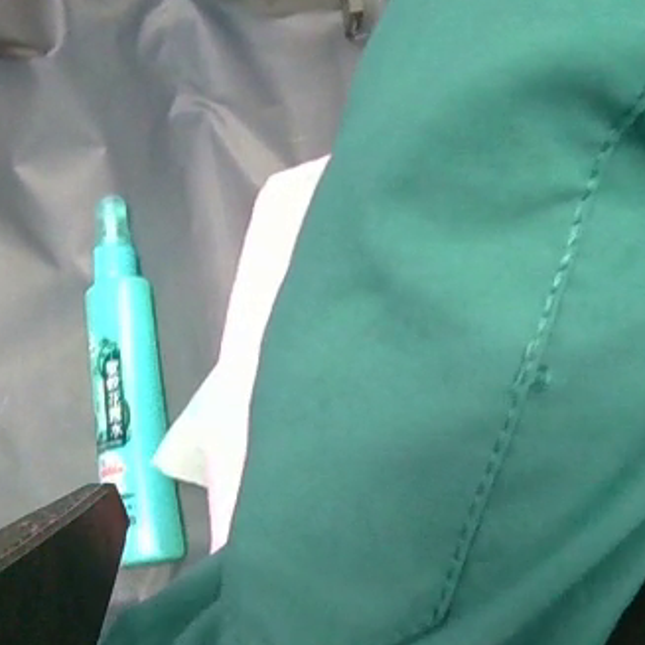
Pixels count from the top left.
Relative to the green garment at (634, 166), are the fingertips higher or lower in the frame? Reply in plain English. In the frame, the fingertips appear lower than the green garment at (634, 166).
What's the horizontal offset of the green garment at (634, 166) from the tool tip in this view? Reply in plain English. Roughly 3.5 cm to the right.
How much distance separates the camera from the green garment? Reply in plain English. Estimated at 8.8 cm.
